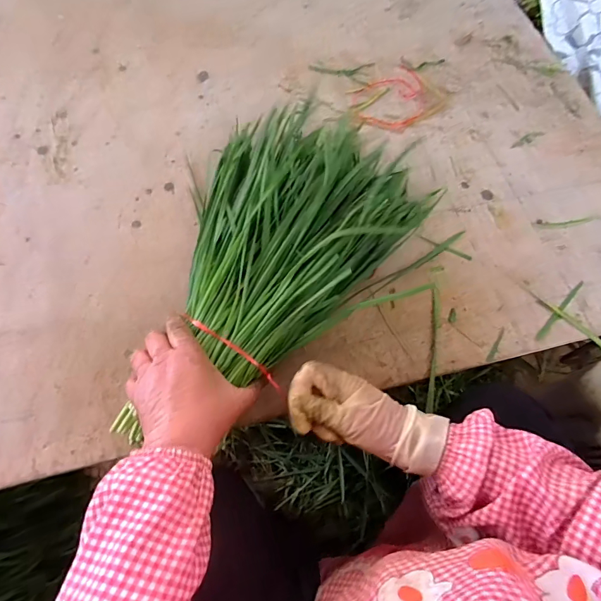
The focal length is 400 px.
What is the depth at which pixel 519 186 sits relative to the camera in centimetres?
55.9

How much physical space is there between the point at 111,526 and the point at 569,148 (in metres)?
0.730

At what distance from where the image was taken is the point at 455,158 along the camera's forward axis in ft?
1.894

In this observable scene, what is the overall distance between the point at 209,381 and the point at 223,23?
0.624 metres

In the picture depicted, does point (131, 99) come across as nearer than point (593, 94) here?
Yes

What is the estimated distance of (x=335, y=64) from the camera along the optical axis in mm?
643

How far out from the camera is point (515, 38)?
68.1 centimetres

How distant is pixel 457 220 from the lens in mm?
533

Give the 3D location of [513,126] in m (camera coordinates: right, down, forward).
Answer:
(0.322, -0.262, 0.601)

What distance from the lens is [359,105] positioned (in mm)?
602

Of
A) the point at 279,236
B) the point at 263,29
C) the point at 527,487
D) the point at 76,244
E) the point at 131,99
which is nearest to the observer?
the point at 527,487

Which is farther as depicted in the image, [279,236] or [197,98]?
[197,98]

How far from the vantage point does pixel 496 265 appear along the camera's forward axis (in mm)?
508

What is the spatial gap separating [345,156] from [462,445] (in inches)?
13.44

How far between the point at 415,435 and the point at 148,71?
631mm

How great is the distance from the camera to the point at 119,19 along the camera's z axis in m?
0.635

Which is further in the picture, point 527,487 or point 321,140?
point 321,140

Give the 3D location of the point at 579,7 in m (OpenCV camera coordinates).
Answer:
(0.457, -0.480, 0.652)

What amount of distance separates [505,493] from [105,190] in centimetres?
54.2

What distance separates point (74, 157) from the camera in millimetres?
528

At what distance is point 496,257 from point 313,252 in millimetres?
263

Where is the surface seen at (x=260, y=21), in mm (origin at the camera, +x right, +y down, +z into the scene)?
(-69, -476, 668)

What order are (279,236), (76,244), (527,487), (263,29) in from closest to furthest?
(527,487), (279,236), (76,244), (263,29)
